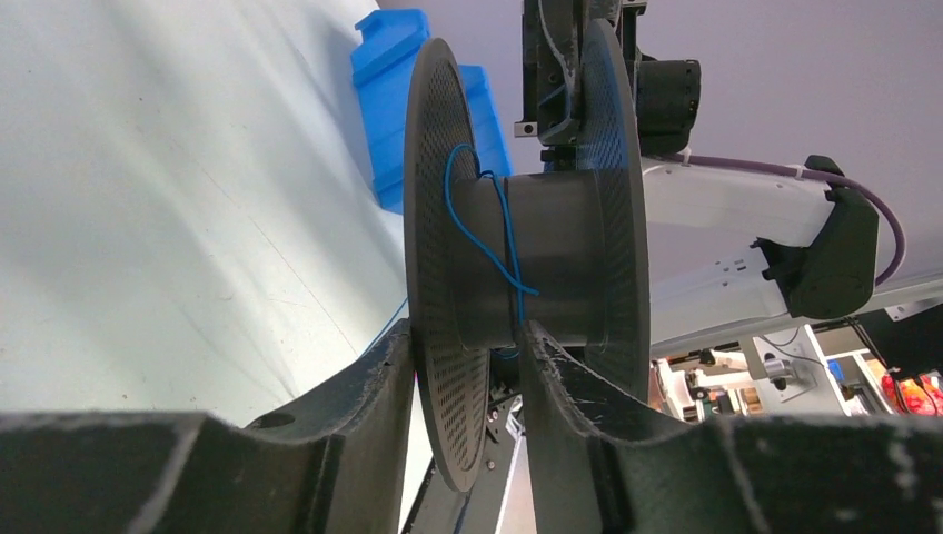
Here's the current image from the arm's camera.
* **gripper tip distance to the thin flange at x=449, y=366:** 2.6 centimetres.
